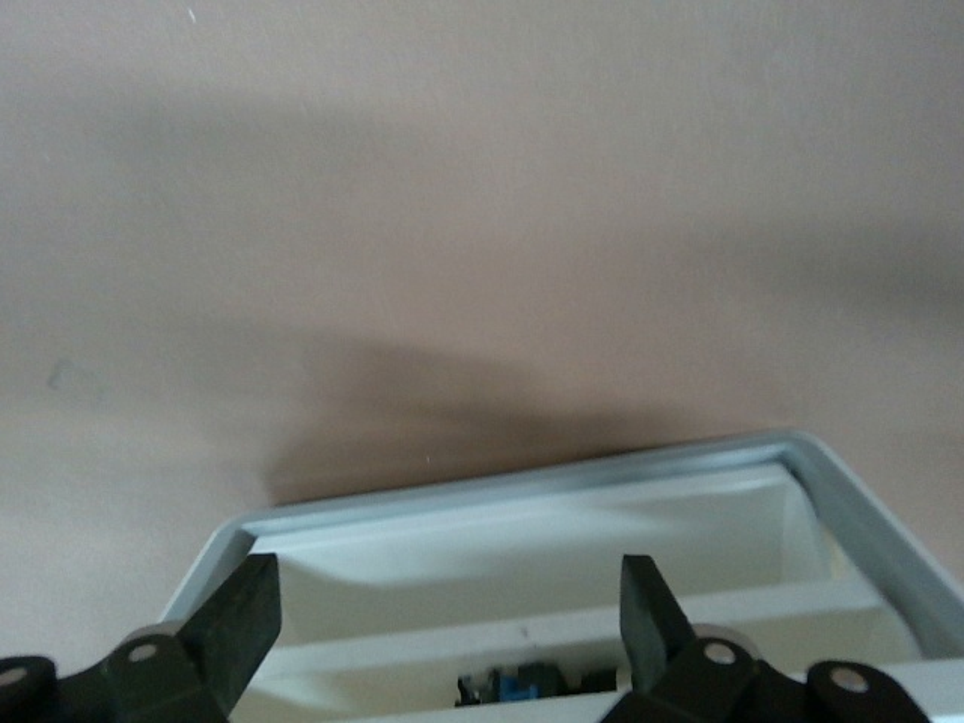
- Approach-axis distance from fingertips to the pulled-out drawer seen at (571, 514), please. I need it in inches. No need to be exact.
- I'd say 4 inches.
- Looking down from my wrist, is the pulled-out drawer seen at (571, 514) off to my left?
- no
